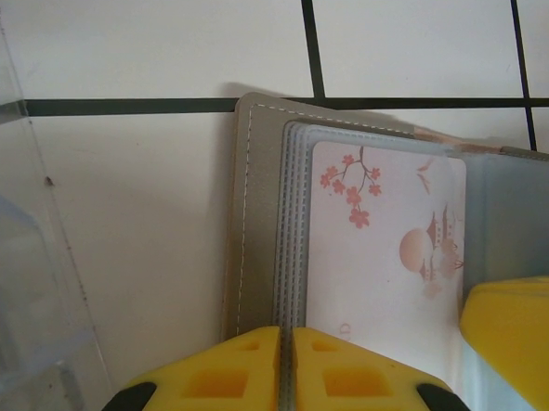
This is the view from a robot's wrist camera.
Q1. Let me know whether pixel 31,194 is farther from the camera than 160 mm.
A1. No

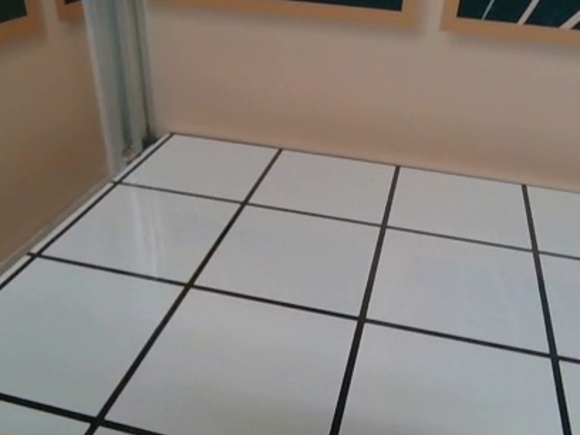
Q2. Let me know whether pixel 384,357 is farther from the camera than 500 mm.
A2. No

